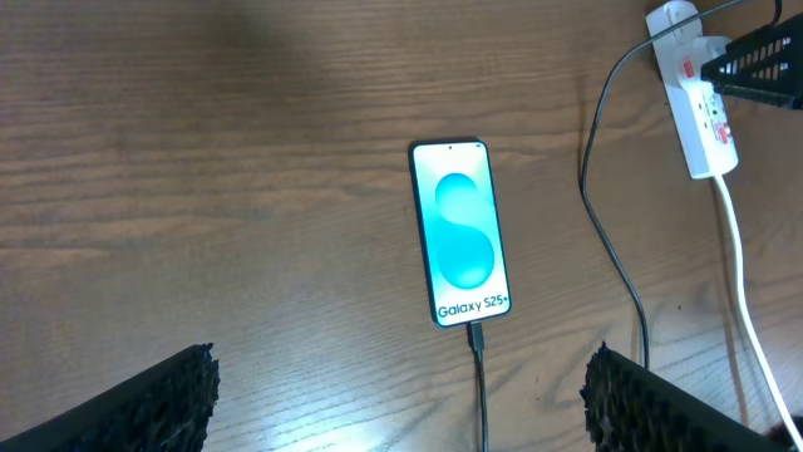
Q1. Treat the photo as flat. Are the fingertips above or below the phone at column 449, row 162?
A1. below

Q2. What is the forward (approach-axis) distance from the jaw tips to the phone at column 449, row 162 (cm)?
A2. roughly 27.6 centimeters

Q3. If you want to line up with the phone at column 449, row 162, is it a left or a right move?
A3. right

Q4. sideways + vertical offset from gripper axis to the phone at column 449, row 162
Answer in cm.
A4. right by 4.0 centimeters, down by 3.5 centimeters

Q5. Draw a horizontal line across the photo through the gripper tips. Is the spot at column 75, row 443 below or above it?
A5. below

